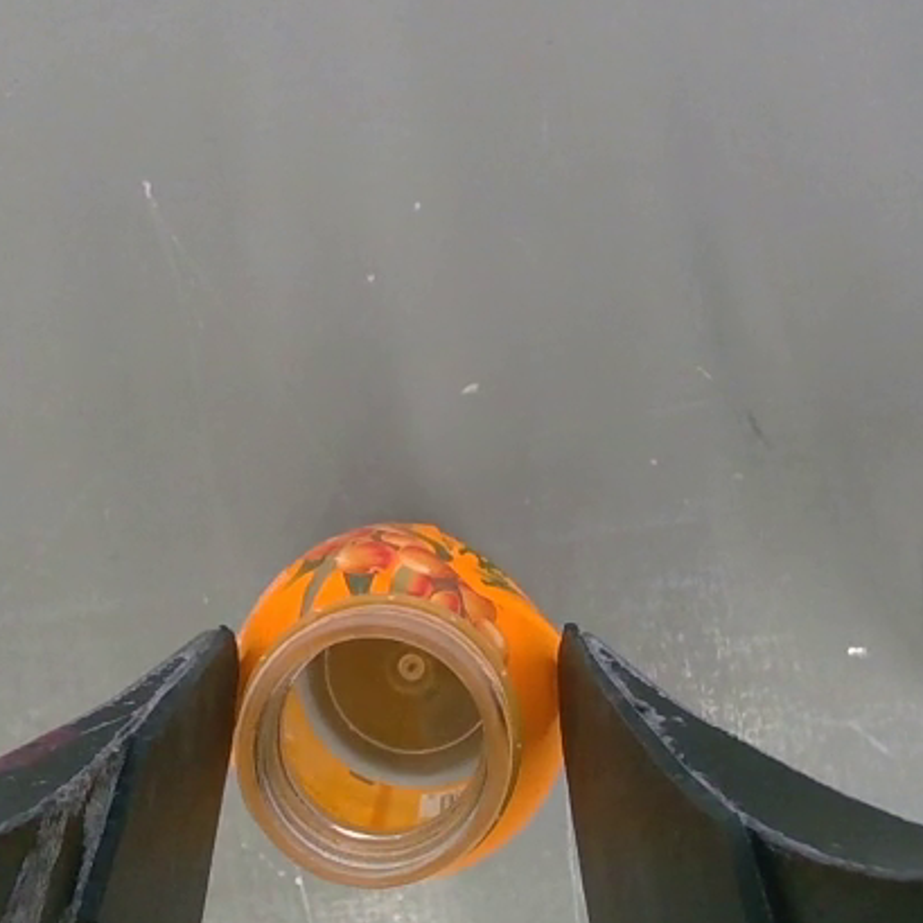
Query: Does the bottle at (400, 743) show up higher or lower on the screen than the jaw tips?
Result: lower
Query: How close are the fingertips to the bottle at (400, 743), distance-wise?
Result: 2.2 cm
